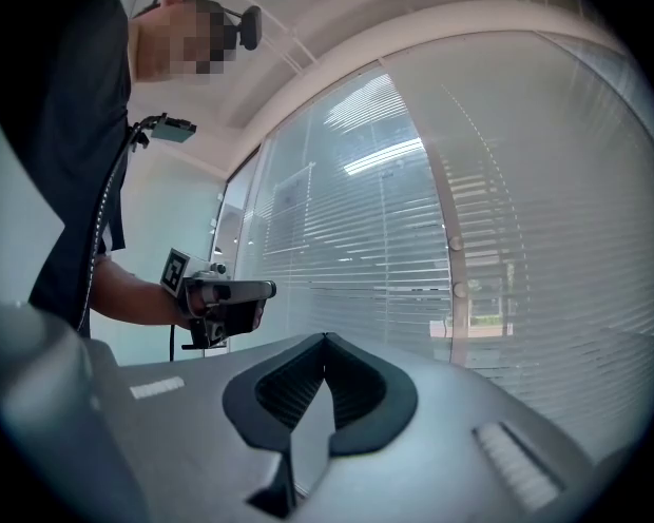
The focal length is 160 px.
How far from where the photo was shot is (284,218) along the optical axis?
2.315 feet

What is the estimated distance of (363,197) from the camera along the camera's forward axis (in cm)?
47.5

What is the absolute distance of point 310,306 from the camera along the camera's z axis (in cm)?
52.4

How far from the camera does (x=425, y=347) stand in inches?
11.74

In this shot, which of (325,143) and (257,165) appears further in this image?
(257,165)

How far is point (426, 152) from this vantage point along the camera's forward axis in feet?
1.141

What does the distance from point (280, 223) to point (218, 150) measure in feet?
6.435

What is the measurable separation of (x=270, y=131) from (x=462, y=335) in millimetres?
1667

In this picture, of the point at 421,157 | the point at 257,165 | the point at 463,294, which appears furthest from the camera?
the point at 257,165

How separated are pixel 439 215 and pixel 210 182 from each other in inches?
84.71

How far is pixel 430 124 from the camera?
34.1 centimetres

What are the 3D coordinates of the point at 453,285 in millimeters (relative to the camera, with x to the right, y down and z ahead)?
(264, 51, 281)

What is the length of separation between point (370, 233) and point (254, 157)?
1497 millimetres

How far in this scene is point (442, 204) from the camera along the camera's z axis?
314 millimetres

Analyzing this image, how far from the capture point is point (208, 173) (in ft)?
4.807

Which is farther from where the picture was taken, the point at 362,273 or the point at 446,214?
the point at 362,273

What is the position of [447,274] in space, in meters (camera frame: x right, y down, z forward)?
(0.262, 0.030, 0.297)

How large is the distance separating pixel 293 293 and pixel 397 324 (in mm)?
375

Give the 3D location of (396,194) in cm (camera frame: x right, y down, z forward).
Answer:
(19.5, -18.9, 40.7)

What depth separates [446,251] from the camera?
304mm

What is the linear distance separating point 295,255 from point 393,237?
371mm

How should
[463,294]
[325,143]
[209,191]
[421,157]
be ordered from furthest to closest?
[209,191], [325,143], [421,157], [463,294]

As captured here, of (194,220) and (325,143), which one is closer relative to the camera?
(325,143)
